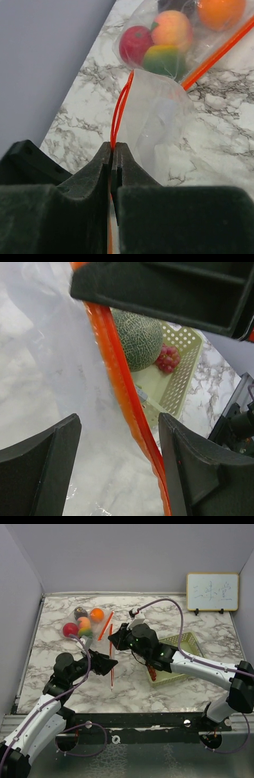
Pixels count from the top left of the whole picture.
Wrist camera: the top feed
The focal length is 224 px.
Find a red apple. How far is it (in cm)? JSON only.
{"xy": [137, 43], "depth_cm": 42.4}
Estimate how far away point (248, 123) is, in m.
0.34
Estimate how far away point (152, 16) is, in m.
0.43
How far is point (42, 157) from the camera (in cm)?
20.7
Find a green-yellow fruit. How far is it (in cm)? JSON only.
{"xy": [164, 60], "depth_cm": 37.0}
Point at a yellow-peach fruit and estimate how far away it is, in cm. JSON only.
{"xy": [172, 28], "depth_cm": 37.7}
